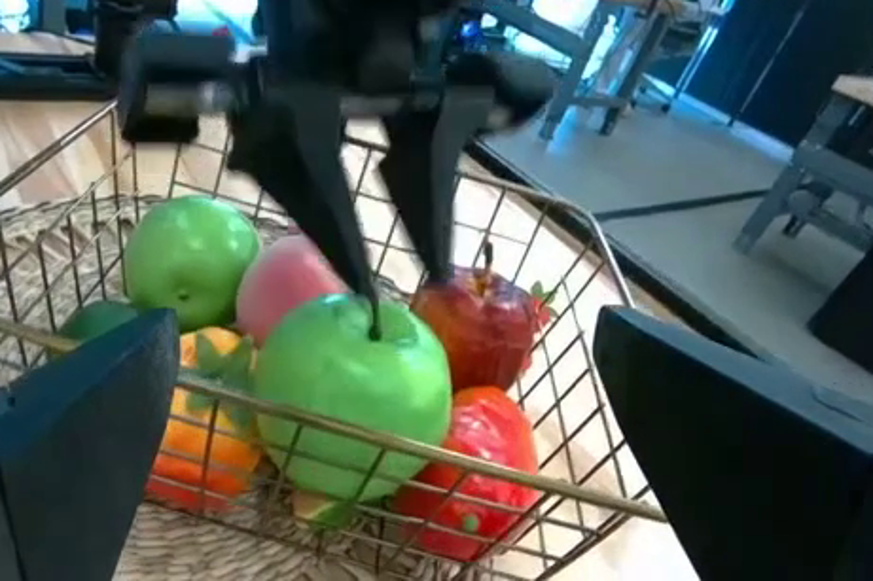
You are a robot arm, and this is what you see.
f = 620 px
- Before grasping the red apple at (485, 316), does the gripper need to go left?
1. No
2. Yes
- 1
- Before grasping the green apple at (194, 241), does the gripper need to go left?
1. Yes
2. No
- 1
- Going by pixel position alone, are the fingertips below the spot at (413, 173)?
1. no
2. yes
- 2
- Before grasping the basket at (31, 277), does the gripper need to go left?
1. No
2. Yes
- 2
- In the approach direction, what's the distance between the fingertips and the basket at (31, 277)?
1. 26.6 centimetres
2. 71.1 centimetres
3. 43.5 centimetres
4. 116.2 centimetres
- 1
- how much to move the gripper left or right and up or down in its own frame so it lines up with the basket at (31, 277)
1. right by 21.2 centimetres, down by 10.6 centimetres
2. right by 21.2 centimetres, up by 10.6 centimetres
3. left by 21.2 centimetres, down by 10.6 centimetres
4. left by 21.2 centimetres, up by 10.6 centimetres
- 3
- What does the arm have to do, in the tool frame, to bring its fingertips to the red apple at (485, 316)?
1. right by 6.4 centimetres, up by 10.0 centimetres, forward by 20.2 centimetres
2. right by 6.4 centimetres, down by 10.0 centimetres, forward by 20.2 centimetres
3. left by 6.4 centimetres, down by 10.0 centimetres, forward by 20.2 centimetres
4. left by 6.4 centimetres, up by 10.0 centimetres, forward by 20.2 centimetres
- 2
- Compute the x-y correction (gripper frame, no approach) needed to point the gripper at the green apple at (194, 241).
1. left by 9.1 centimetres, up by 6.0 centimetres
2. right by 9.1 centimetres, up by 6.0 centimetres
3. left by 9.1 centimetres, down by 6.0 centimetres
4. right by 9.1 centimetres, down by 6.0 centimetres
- 3
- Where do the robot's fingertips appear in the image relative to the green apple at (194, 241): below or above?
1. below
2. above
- 1
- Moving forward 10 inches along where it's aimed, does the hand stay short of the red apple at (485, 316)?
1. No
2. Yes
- 1
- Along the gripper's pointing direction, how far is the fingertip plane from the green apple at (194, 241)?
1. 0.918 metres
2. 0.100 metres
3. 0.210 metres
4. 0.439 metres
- 3
